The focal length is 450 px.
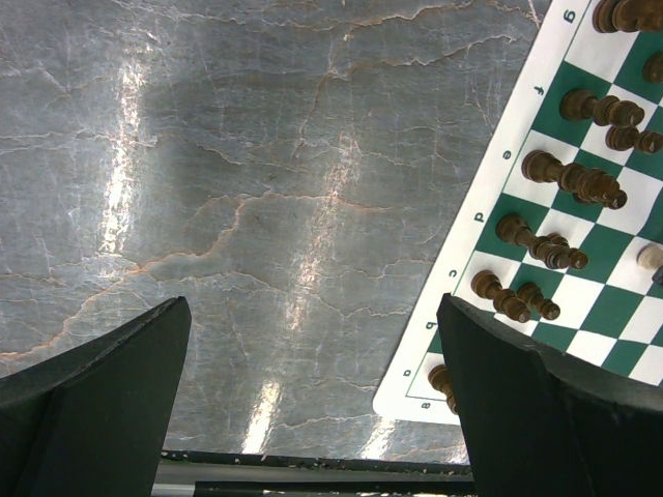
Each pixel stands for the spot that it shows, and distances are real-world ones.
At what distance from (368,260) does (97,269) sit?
0.143 metres

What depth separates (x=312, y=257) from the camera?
0.810 ft

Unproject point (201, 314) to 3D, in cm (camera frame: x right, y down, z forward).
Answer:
(-7.2, 3.6, 24.4)

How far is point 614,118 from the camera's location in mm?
218

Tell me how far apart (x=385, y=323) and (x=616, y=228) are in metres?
0.161

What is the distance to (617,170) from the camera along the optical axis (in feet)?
0.894

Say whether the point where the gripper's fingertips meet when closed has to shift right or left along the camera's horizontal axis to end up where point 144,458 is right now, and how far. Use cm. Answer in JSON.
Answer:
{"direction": "left", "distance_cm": 3.9}

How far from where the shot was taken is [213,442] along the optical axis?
283 mm

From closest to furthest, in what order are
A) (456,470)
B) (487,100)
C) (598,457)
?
(598,457) → (487,100) → (456,470)

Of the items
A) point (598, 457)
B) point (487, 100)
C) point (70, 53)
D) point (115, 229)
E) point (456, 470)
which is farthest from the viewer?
point (456, 470)

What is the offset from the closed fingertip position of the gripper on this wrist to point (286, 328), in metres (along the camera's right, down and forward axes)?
(-0.021, 0.028, 0.112)

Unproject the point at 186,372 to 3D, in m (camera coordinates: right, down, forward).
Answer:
(-0.084, 0.072, 0.257)

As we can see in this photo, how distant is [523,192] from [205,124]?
180 mm

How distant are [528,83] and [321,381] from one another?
0.685 ft

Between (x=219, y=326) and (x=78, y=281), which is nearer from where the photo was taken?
(x=78, y=281)

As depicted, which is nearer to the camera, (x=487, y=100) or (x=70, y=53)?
(x=70, y=53)

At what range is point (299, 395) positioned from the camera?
11.16 inches

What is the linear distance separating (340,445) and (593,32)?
0.291 m

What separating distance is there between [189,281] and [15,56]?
0.124m

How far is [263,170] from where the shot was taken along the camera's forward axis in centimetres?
22.1

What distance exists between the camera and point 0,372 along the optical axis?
0.752ft

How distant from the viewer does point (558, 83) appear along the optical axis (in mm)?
240

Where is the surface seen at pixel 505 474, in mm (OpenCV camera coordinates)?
(38, 50, 100)

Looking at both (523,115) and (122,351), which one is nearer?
(122,351)

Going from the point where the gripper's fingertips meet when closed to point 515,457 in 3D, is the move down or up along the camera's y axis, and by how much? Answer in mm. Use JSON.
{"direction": "down", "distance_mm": 25}

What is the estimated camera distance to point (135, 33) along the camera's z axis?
0.608ft

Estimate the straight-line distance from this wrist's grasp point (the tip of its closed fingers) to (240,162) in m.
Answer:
0.099
